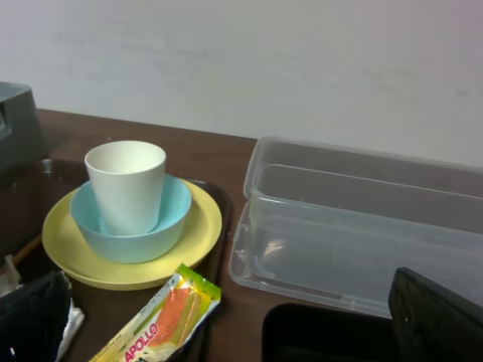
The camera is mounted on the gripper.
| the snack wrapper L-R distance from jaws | 5.0 cm to the left |
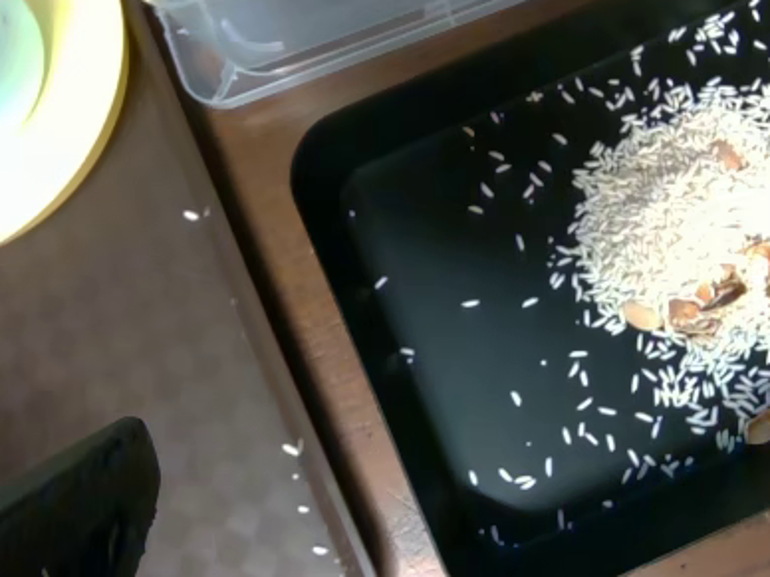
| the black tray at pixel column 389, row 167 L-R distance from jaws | 3.1 cm to the left |
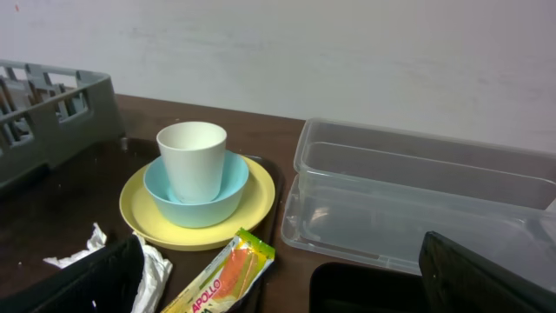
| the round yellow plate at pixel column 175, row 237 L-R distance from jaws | 10.9 cm to the left |
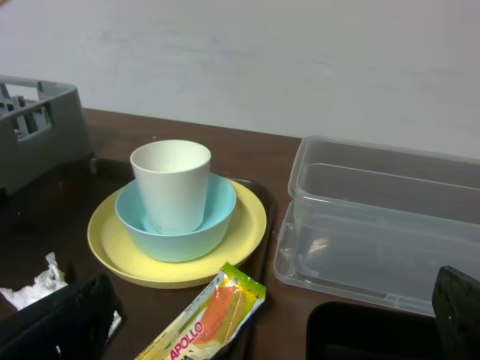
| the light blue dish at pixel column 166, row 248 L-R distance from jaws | 9.4 cm to the left |
